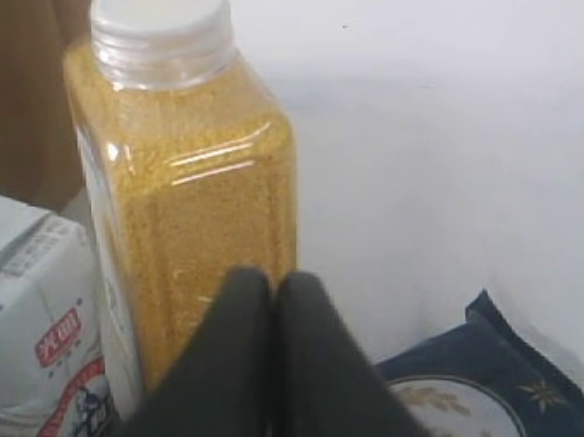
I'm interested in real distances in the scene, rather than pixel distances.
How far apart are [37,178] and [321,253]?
0.130 meters

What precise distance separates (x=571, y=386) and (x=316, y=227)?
0.444ft

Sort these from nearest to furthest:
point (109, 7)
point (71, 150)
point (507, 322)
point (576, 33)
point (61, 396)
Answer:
point (109, 7) < point (61, 396) < point (507, 322) < point (71, 150) < point (576, 33)

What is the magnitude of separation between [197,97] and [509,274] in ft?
0.660

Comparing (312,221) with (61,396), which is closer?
(61,396)

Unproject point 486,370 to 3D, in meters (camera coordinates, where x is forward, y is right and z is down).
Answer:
(0.302, 0.067, 0.052)

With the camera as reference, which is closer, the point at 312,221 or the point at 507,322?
the point at 507,322

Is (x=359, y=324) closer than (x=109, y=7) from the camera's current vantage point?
No

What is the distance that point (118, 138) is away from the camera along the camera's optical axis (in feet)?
0.629

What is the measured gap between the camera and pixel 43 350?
243mm

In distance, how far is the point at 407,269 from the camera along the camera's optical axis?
14.44 inches

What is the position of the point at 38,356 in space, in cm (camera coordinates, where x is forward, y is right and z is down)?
(24.2, -7.1, 3.8)

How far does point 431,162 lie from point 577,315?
114 mm

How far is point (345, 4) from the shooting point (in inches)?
22.44

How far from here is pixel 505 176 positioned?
41.3 centimetres

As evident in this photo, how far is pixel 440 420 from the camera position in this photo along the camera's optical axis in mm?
288

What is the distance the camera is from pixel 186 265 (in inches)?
7.85

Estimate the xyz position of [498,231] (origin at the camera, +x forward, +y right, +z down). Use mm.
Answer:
(383, 92, 5)

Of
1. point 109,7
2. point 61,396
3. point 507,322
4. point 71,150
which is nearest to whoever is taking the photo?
point 109,7

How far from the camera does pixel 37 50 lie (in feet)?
1.128

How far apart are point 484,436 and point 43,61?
0.733 ft

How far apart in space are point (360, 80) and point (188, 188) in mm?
317

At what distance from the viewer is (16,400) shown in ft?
0.801
